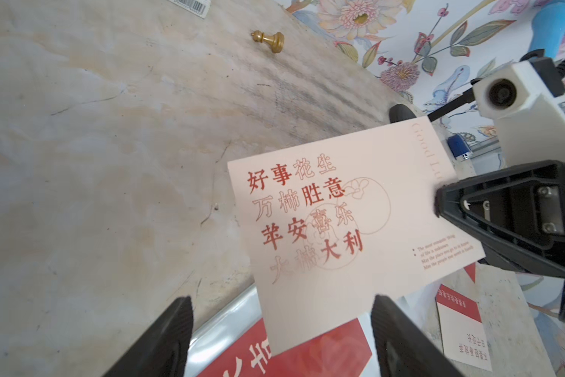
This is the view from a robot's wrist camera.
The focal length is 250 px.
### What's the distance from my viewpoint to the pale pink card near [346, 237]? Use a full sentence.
The pale pink card near [346, 237] has a depth from the camera of 13.4 cm.

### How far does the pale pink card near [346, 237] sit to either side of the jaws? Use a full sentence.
Centering the tool tip on the pale pink card near [346, 237] calls for a sideways translation of 3.3 cm right.

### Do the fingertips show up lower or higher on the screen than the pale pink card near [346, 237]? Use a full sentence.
The fingertips are lower in the camera image.

